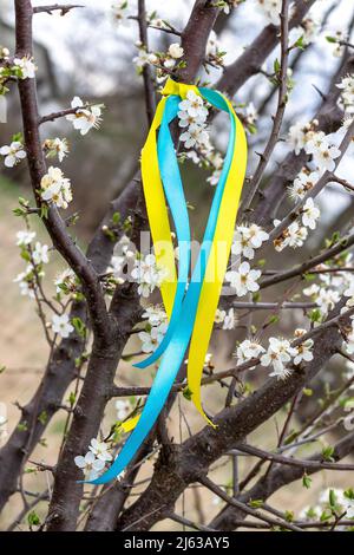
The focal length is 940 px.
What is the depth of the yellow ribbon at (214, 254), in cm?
61.7
